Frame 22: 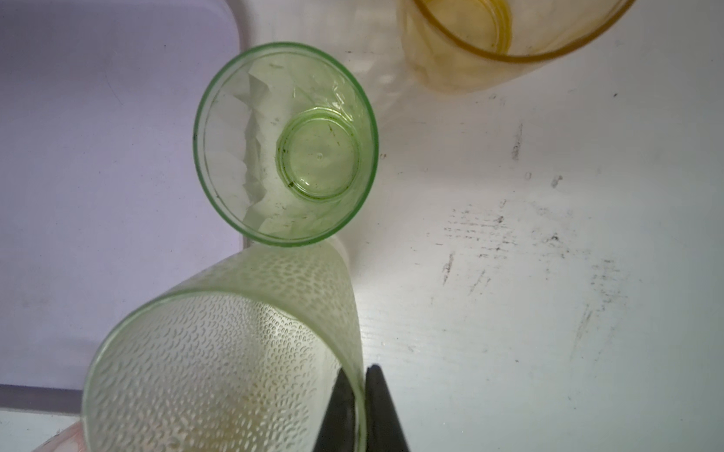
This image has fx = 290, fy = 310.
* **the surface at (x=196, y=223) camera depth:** 20 cm
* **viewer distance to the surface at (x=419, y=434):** 22 cm
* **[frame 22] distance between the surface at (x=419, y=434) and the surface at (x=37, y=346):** 28 cm
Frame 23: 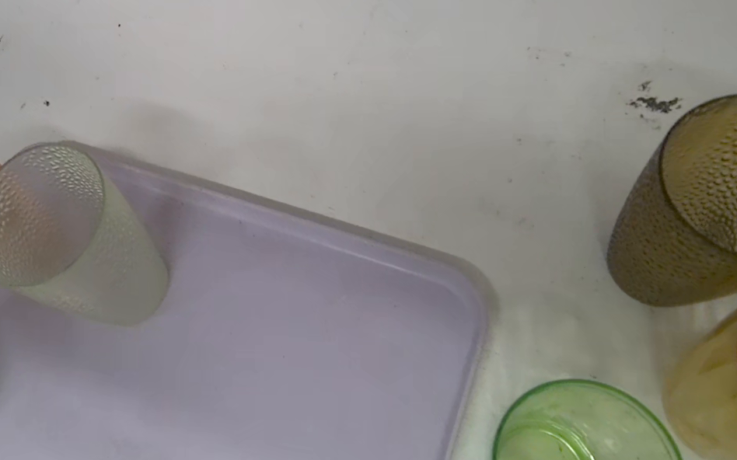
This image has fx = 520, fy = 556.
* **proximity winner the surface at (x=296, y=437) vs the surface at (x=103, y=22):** The surface at (x=296, y=437)
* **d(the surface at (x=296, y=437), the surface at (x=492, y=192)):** 20 cm
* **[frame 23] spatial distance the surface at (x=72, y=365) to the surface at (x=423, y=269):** 25 cm
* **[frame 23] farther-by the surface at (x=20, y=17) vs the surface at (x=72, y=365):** 13 cm
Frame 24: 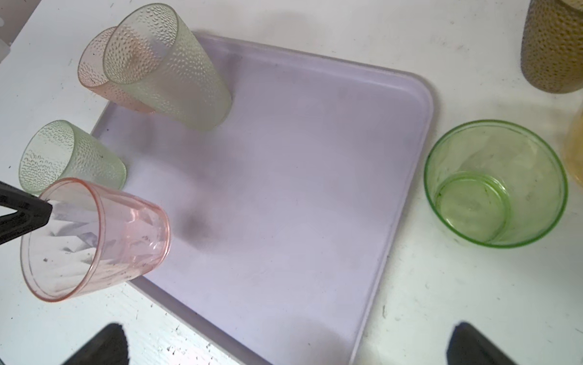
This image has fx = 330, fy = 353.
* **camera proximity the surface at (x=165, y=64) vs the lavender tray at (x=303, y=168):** The surface at (x=165, y=64)
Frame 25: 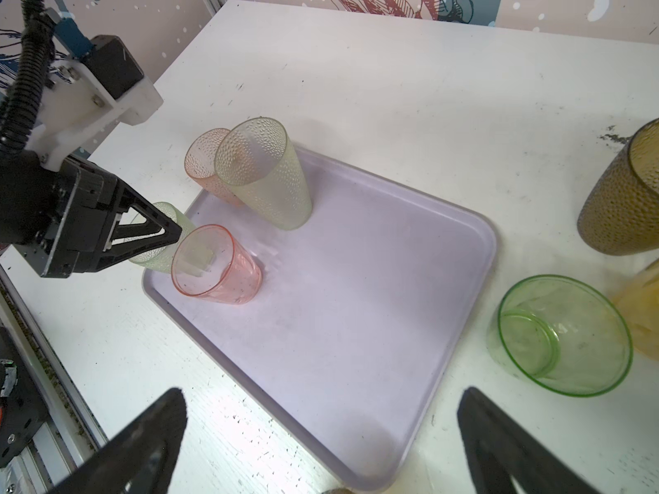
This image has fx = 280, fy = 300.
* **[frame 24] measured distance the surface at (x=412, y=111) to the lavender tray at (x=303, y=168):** 11 cm
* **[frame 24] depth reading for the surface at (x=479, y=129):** 21 cm
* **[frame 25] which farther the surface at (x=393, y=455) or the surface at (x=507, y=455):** The surface at (x=393, y=455)
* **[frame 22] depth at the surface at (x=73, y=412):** 21 cm
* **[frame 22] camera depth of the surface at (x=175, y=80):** 18 cm
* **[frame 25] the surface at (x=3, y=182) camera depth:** 15 cm
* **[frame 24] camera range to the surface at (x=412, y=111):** 30 cm
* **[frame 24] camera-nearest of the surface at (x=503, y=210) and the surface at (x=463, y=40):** The surface at (x=503, y=210)
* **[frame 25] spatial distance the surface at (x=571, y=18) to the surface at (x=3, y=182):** 60 cm
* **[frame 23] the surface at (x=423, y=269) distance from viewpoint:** 35 cm
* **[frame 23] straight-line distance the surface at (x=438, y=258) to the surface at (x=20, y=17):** 44 cm
